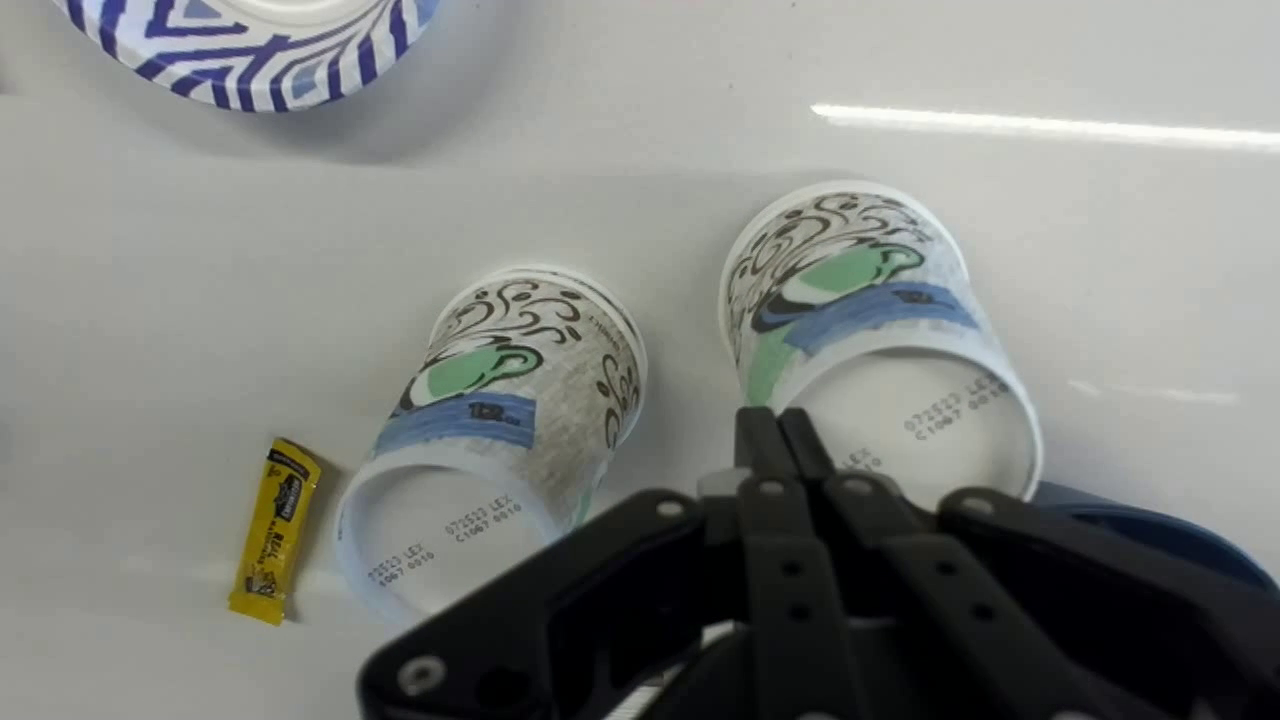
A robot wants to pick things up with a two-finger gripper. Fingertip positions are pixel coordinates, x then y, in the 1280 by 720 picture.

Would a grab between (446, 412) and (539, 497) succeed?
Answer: No

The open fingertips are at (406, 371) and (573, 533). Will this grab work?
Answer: Yes

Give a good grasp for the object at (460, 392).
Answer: [[357, 397], [612, 523]]

